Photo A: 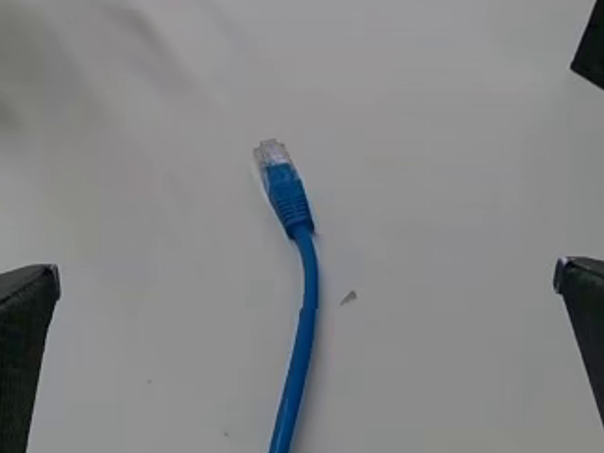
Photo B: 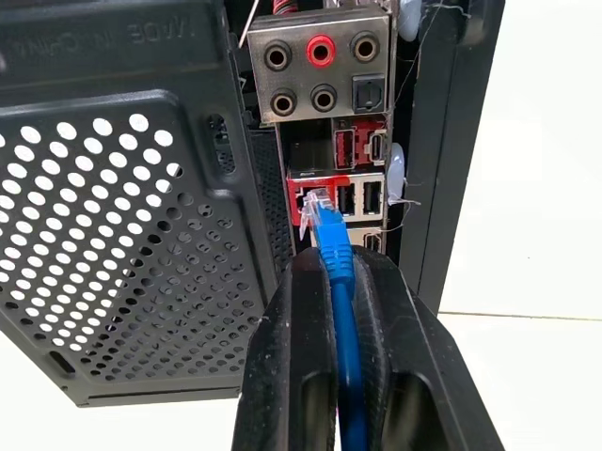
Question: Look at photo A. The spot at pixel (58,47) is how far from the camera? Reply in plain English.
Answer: 29.5 cm.

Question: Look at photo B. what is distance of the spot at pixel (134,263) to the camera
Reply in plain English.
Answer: 14.0 cm.

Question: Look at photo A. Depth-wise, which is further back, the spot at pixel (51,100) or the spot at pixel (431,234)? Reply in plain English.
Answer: That would be the spot at pixel (51,100).

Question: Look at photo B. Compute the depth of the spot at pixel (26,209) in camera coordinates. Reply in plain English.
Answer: I'd say 12.2 cm.

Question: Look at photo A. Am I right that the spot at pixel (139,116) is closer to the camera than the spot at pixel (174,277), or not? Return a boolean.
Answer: False

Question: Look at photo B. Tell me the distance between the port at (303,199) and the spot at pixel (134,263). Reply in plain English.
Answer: roughly 6.9 cm

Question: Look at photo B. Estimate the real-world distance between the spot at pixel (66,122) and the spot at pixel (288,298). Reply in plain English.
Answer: Close to 8.5 cm.

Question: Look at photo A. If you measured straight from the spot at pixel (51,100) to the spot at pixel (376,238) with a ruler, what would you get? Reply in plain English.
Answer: ~13.5 cm

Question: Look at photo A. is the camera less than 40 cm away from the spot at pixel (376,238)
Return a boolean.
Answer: True

